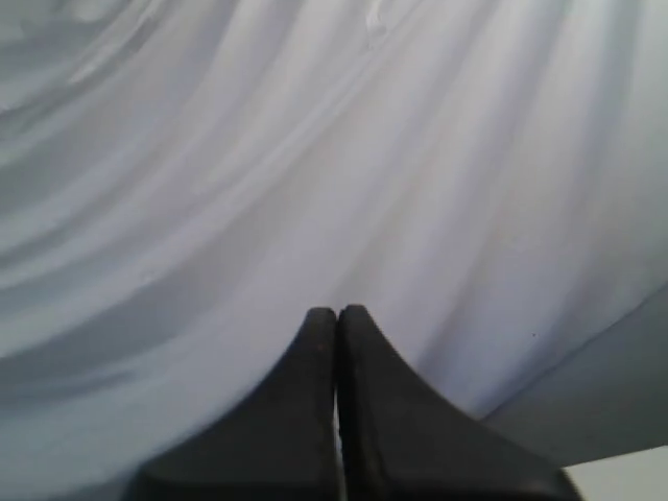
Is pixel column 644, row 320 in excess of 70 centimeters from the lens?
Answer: Yes
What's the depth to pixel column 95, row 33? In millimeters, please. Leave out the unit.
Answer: 869
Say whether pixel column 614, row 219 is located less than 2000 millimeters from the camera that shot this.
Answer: Yes
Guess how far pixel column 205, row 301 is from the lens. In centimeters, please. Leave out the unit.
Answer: 94.5
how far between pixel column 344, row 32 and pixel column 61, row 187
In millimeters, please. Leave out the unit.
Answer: 557
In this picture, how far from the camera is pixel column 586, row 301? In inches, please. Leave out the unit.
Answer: 35.1
